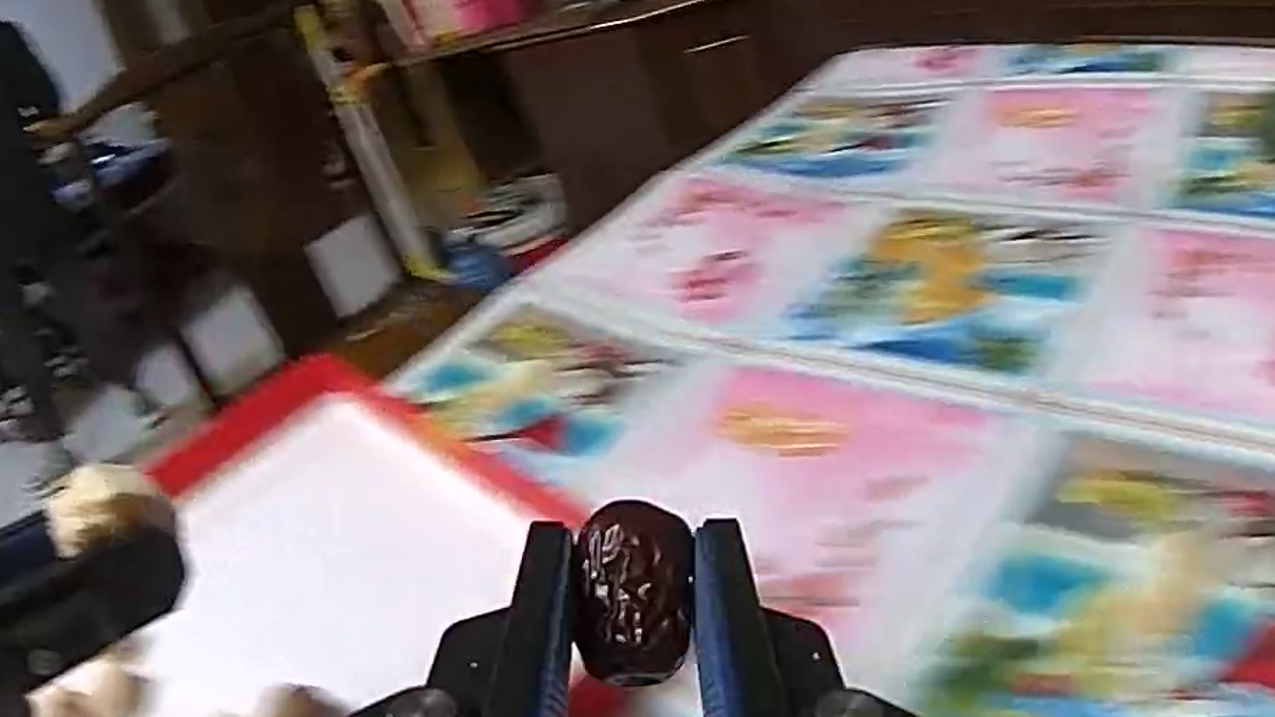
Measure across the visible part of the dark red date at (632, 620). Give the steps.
Actual size ≈ 2.6 cm
Edge pixels: (632, 500), (632, 688)
Size in the image = 688 − 500 = 188 px
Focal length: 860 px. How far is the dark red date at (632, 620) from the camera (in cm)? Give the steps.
Distance from the camera = focal length × actual size / size in the image = 860 × 2.6 / 188 = 11.9 cm
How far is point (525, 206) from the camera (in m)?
1.97
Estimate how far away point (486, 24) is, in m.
1.84
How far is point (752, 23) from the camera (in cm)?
144.4
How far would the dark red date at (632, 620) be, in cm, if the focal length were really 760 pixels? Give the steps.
Distance from the camera = focal length × actual size / size in the image = 760 × 2.6 / 188 = 10.5 cm
